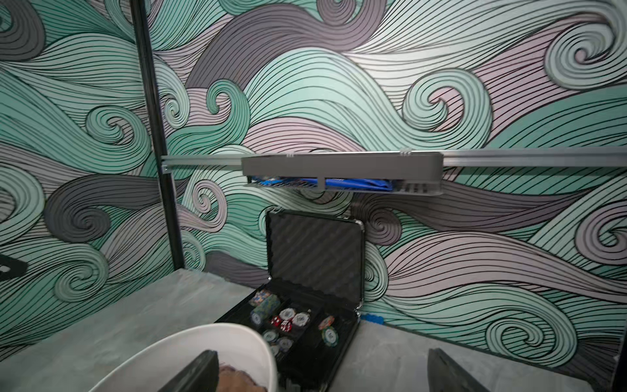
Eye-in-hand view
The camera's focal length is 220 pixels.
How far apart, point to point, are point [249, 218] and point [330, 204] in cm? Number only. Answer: 29.4
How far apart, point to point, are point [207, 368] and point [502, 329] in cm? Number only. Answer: 64.5
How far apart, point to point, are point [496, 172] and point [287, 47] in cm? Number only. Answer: 54.1
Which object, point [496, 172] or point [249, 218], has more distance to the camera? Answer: point [249, 218]
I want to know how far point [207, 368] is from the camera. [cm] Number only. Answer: 7.5
